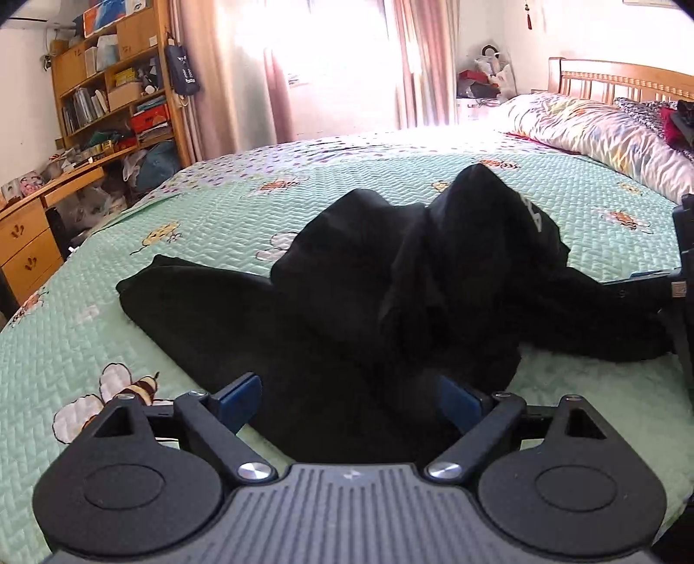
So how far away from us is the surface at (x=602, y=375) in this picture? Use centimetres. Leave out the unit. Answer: 19.4
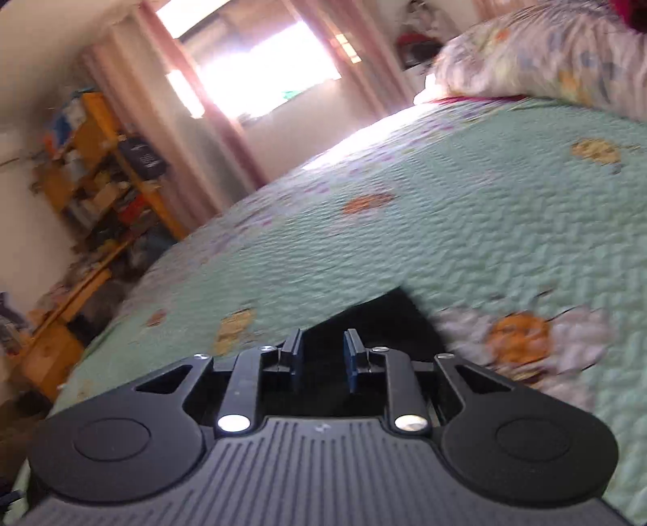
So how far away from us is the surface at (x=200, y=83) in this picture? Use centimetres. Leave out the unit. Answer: 183.9
